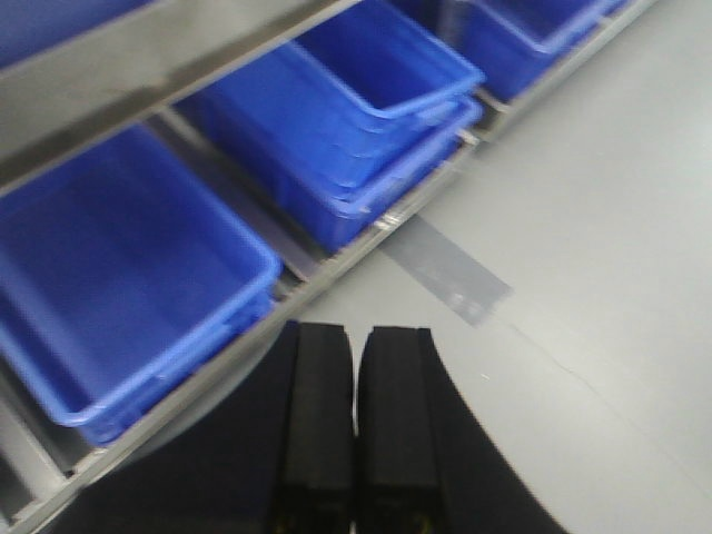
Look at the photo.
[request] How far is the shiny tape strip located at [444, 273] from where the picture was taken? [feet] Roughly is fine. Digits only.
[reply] 4
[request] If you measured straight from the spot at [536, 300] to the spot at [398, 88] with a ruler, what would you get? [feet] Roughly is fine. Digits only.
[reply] 2
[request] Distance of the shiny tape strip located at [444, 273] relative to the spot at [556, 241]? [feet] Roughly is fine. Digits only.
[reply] 1
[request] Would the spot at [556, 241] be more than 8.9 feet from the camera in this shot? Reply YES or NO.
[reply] NO
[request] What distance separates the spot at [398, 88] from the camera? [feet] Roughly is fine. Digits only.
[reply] 4
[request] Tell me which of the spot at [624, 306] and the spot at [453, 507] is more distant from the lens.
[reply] spot at [624, 306]
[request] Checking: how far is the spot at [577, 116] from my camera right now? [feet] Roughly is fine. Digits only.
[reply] 5
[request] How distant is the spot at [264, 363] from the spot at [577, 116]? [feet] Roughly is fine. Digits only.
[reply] 6
